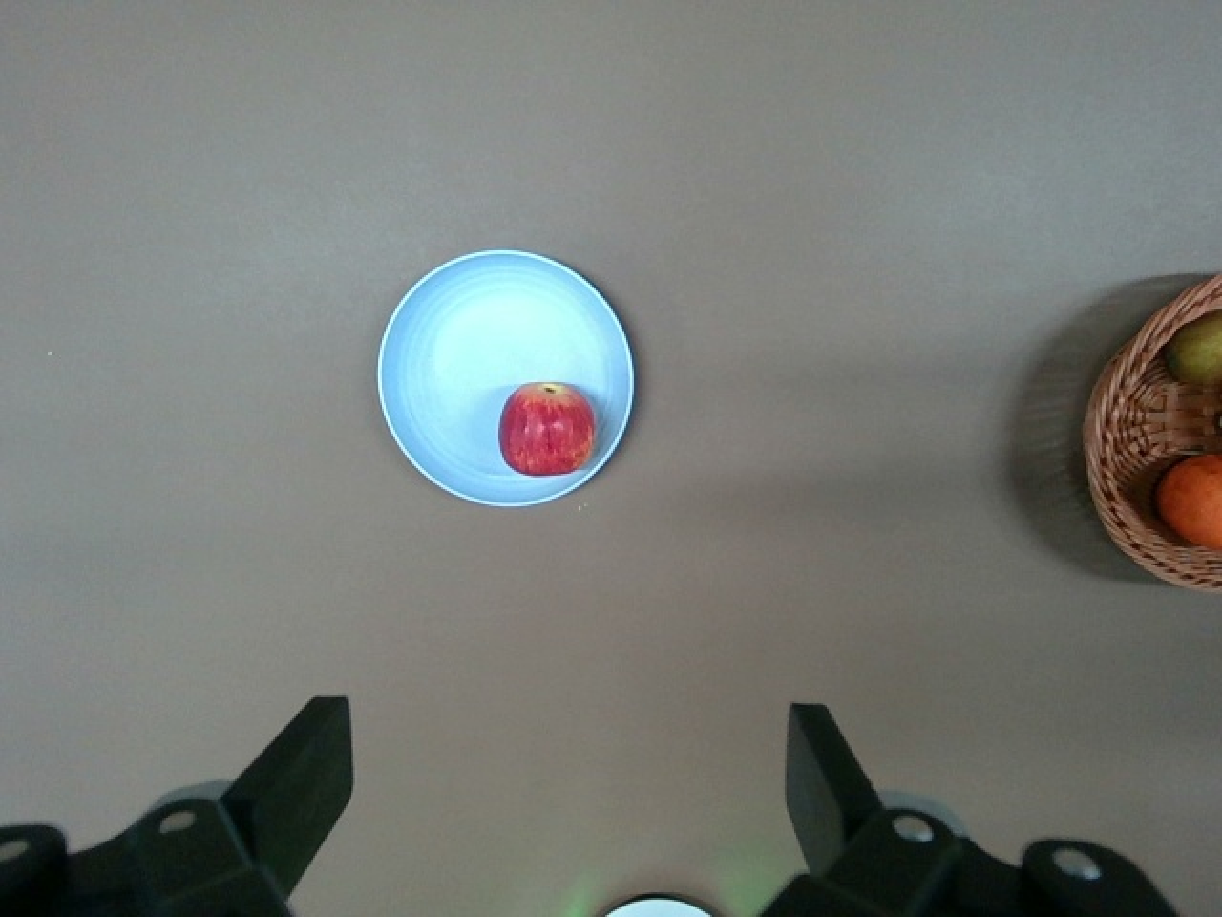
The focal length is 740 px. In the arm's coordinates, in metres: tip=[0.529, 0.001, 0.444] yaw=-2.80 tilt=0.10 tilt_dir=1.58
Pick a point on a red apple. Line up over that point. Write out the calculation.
Red apple: at (548, 415)
Going straight down, the gripper lands at: (621, 444)
Offset right in the picture ~ -0.050 m
Offset up in the picture ~ 0.032 m
Picture right, in the arm's axes = (cos(yaw), sin(yaw)) = (cos(-2.80), sin(-2.80)) = (-0.942, -0.335)
Picture up, in the arm's axes = (-sin(yaw), cos(yaw)) = (0.335, -0.942)
Move = offset right * picture right + offset up * picture up = -0.050 * (-0.942, -0.335) + 0.032 * (0.335, -0.942) = (0.058, -0.013) m
Target = tip + move = (0.529, 0.001) + (0.058, -0.013) = (0.587, -0.012) m
Length of the move = sqrt(0.058**2 + (-0.013)**2) = 0.059 m
Already lined up (within 0.02 m)? 0.059 >= 0.02, so no
